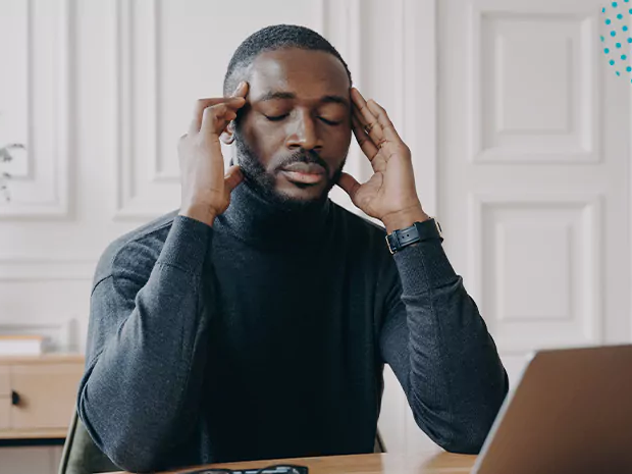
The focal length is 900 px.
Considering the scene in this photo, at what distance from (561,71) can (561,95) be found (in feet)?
0.25

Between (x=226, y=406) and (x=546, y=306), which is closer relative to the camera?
(x=226, y=406)

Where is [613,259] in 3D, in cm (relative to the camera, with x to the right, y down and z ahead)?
(99, 7, 296)

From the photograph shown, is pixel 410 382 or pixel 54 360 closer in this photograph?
pixel 410 382

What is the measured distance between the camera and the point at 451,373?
1292mm

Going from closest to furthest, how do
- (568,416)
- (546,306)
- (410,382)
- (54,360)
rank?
1. (568,416)
2. (410,382)
3. (54,360)
4. (546,306)

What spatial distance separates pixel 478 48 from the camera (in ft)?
9.55

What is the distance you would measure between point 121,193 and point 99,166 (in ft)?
0.35

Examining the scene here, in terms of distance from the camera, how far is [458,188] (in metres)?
2.92

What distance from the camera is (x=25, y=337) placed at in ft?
8.25

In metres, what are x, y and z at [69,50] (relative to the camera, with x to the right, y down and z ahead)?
(-0.75, -0.57, 2.75)

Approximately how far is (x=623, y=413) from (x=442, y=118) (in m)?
2.10

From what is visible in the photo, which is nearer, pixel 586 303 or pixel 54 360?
pixel 54 360

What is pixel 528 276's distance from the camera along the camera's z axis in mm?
2930

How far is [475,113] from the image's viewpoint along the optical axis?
2907 mm

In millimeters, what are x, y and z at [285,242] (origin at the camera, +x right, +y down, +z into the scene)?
(-50, 8, 1482)

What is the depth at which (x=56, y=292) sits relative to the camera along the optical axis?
8.98ft

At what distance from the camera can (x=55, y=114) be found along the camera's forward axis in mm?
2750

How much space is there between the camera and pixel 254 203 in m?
1.45

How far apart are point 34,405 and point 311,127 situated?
140 centimetres

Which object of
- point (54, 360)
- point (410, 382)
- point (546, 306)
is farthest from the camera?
point (546, 306)

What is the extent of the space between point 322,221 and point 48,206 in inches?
58.1

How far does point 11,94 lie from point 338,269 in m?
1.63
